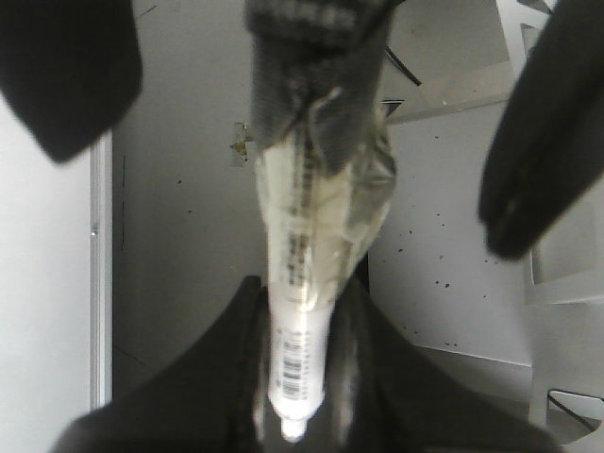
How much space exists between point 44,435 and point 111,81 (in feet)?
1.00

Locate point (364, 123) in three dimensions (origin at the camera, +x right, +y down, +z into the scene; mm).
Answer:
(10, -14, 76)

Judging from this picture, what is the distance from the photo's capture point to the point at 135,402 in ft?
0.21

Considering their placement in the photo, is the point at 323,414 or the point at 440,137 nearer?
the point at 323,414

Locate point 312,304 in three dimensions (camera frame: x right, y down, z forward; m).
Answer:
(0.002, 0.021, 0.096)

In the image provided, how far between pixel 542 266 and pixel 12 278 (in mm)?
455

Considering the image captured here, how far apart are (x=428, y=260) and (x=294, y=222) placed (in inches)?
23.97

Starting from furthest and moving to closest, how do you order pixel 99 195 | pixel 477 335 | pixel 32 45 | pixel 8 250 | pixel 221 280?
pixel 221 280 → pixel 477 335 → pixel 99 195 → pixel 8 250 → pixel 32 45

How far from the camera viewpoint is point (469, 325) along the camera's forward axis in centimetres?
59.3

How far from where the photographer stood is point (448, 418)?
0.207ft

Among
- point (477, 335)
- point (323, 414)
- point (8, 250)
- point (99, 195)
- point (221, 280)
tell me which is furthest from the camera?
point (221, 280)

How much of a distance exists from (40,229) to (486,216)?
0.31m

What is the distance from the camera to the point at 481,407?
0.07m

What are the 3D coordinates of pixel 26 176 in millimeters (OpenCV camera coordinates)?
(-174, -18, 295)

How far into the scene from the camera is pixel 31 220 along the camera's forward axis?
296 millimetres

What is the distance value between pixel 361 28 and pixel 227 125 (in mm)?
950

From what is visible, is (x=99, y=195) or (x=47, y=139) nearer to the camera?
(x=47, y=139)

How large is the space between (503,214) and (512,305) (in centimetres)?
51.7

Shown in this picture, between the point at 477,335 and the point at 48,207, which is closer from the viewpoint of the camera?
the point at 48,207

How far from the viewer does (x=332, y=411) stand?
0.10m

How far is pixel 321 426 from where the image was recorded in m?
0.11

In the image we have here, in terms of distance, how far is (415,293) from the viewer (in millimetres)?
697

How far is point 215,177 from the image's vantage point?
0.98m
